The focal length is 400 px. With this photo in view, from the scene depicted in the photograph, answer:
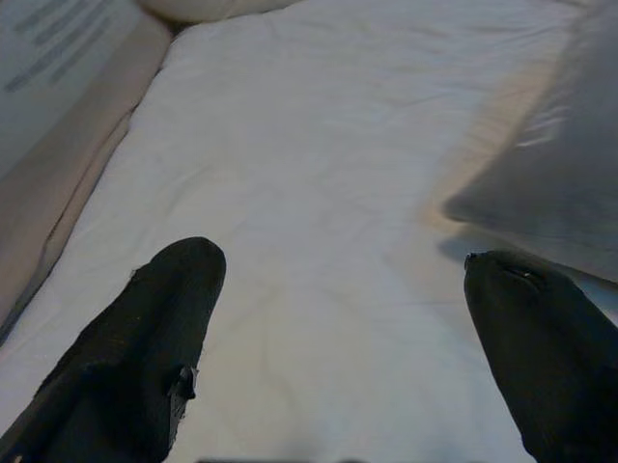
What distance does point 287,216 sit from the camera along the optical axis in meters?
0.37

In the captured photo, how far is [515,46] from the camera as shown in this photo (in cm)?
54.1

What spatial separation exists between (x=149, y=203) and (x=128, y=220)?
0.096 feet

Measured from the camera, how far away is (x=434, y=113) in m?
0.46

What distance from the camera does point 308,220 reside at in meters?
0.36

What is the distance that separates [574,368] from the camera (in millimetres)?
63

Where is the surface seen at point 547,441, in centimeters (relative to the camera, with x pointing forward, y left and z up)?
(6.9, -4.1, -3.7)

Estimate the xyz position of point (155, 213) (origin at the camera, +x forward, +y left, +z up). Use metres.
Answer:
(0.416, 0.165, 0.021)

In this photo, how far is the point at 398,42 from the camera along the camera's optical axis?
2.033 ft

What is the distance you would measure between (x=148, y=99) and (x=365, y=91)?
14.29 inches

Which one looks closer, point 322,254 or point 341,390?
point 341,390

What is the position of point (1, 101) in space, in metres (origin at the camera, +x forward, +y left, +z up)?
(0.410, 0.325, 0.138)

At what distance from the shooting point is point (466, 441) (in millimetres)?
219

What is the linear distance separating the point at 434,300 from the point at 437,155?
0.588 ft

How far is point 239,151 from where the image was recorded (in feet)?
1.55

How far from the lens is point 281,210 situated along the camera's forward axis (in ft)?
1.25

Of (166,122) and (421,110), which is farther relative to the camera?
(166,122)

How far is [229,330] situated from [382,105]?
13.42 inches

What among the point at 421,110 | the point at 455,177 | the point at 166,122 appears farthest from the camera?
the point at 166,122

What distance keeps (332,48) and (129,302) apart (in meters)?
0.66

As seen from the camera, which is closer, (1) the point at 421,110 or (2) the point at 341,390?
(2) the point at 341,390

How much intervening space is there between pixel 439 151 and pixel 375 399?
0.869ft

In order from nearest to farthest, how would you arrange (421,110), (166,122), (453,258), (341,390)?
(341,390), (453,258), (421,110), (166,122)
